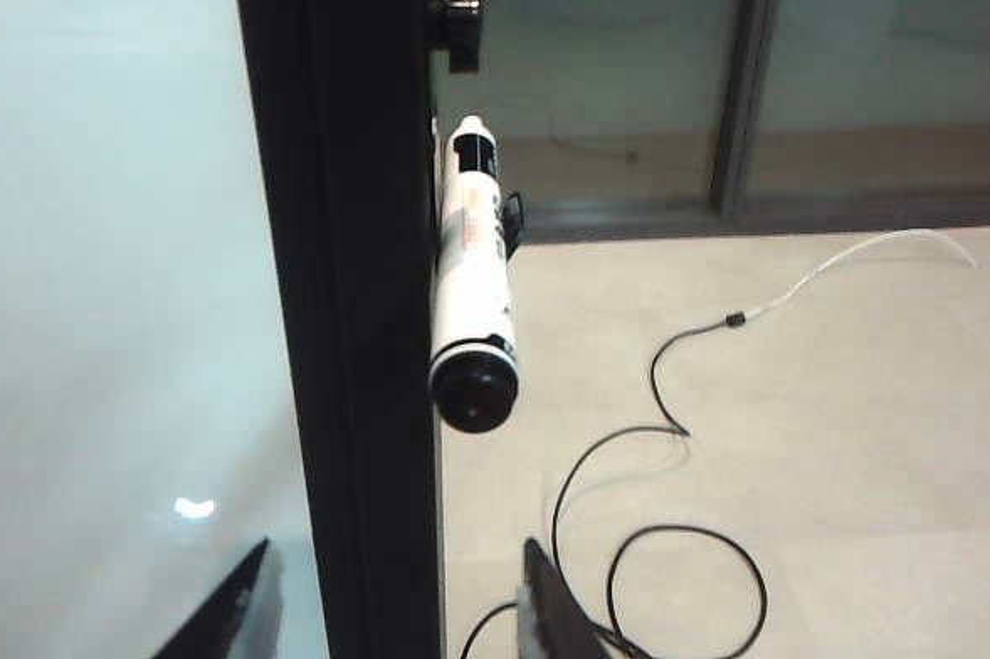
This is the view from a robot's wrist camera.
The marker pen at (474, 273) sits 2.6 inches from the gripper's fingertips.
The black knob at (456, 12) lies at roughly 5.7 inches from the camera.
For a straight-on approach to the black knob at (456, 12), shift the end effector 0.2 inches to the right and 1.8 inches up.
